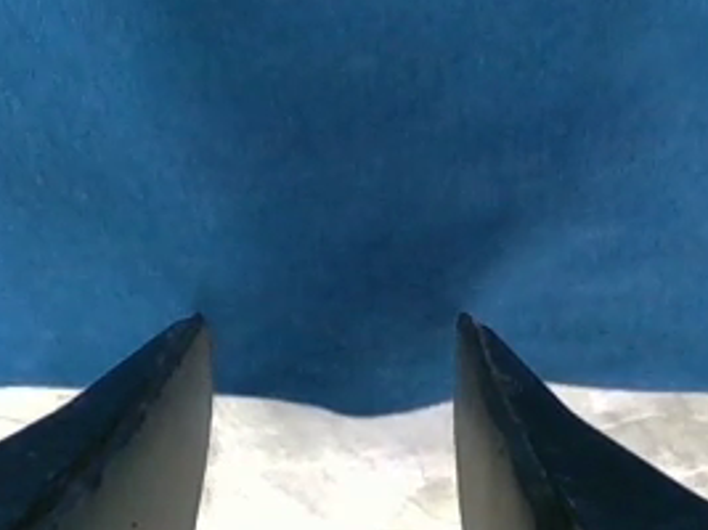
The point at [41, 528]: less than 5 in from camera? Yes or no?
Answer:
Yes
What's the depth of the point at [404, 401] in this frame?
Answer:
About 6.7 in
how far is the point at [383, 369] from the point at [404, 401] in real life
Answer:
About 0.4 in
Given the point at [417, 412] and the point at [178, 99], return the one closer to the camera.
Answer:
The point at [178, 99]
Answer this for the image: the point at [380, 425] closer to the camera than the point at [391, 30]? Yes or no?
Answer:
No
What distance is there between the point at [417, 412] and the point at [391, 30]?
Answer:
About 3.0 in
Check whether the distance from the camera to the point at [383, 369] is below 4.9 in. Yes or no?
Answer:
No
